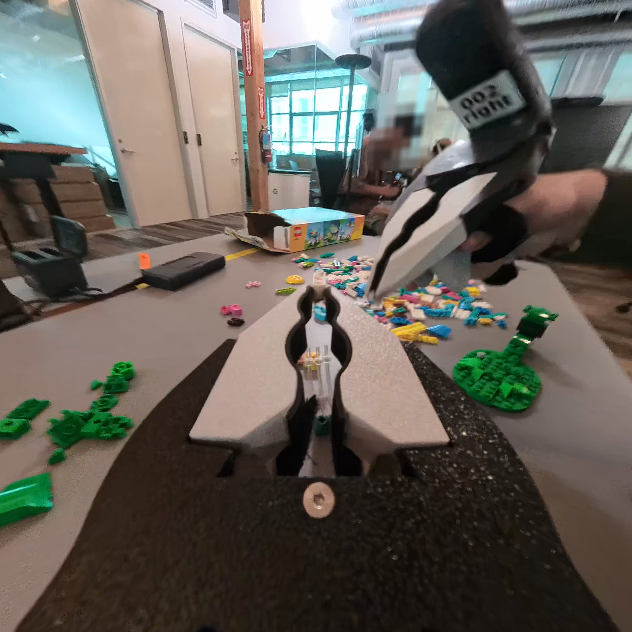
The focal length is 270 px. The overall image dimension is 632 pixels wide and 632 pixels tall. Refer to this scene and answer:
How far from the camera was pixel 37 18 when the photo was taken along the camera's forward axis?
243.5 cm

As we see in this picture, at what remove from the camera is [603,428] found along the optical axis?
8.33 inches

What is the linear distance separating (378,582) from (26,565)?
0.595 ft

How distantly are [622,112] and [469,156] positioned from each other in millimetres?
6174

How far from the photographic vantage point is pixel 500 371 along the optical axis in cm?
25.1

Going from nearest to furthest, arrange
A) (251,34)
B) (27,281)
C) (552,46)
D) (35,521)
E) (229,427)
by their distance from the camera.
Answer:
(229,427) → (35,521) → (27,281) → (251,34) → (552,46)

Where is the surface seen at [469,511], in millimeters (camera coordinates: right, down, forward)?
(28, 36, 48)

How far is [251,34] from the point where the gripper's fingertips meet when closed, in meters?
4.08

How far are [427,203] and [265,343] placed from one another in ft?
0.52

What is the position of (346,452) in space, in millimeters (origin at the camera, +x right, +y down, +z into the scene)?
(21, 92, 179)

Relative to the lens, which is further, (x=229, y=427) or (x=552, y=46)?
(x=552, y=46)

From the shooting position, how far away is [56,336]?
0.28m

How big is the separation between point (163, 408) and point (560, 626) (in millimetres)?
84

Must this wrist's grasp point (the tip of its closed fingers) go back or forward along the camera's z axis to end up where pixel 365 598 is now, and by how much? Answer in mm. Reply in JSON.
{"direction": "back", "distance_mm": 113}

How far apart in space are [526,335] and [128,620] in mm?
365

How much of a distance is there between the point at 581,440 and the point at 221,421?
27.0 centimetres

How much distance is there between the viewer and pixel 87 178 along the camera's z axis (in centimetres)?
305.1

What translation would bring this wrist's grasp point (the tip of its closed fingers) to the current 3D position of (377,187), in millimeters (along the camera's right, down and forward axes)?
(434, -902, 1735)

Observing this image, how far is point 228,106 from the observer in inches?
170.50

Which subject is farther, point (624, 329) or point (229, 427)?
point (624, 329)

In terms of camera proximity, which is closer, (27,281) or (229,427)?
(229,427)

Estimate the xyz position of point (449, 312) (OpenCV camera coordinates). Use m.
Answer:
(0.182, -0.005, 0.361)

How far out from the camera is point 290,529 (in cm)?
4.6

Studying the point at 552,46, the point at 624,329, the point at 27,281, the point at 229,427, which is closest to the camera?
the point at 229,427

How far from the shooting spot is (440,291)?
1.412 feet

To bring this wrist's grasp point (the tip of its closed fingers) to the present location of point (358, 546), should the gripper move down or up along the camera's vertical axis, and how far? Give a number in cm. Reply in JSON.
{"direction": "down", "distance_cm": 5.3}

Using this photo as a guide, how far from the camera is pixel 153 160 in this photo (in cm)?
356.7
